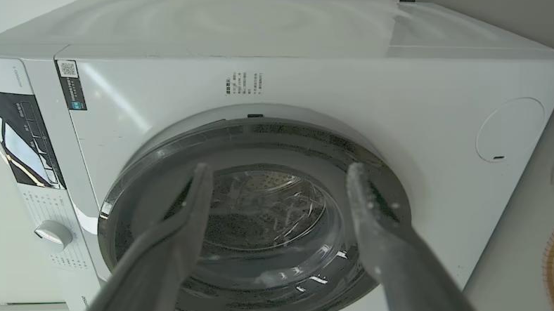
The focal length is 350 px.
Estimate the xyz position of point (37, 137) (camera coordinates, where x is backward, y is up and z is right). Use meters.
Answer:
(-0.475, 0.024, -0.329)

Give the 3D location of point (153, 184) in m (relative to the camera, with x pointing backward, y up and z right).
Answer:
(-0.471, -0.038, -0.166)

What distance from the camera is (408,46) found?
1.711ft

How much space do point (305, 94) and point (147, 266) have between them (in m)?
0.412

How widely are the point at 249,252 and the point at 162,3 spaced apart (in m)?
0.572

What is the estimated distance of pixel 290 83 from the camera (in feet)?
1.530

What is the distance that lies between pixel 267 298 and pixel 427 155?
410 mm

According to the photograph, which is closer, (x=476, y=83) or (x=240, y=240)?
(x=476, y=83)

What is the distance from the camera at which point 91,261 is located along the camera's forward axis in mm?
612

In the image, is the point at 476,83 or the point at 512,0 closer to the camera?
the point at 476,83

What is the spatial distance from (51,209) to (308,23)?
53.8cm

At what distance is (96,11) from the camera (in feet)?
2.147

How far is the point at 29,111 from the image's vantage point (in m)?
0.455

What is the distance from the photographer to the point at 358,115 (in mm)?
504

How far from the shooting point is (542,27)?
1.923 feet

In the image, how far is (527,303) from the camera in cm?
63.4

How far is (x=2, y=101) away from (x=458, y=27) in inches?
29.88

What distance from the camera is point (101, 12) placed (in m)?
0.643

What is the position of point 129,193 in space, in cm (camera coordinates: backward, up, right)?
(-47.2, -5.1, -19.9)

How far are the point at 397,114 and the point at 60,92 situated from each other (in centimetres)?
45.6

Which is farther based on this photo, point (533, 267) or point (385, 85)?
point (533, 267)
